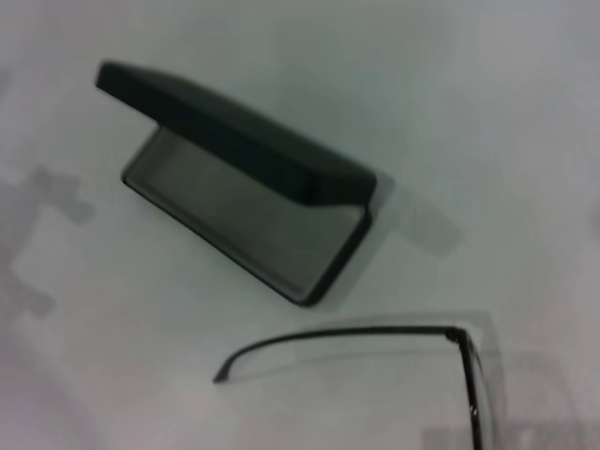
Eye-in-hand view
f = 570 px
Does pixel (377, 80) fall at a range of less than 79 cm from the camera? Yes or no?
Yes
Hey, which is nearer the camera, pixel (195, 176) or pixel (256, 397)?
pixel (256, 397)
Depth estimate for pixel (181, 112), please. Give it in centimetres.
28.0
Give me the depth of pixel (380, 269). Give it in centimetres.
30.3
Work out how far pixel (203, 435) is from the camera's viewpoint. Give it in centimetres.
31.1
How far is pixel (181, 112) to pixel (195, 176) (centimetres)?
8.2
Find the depth of pixel (505, 284). Give it in centimetres.
27.8
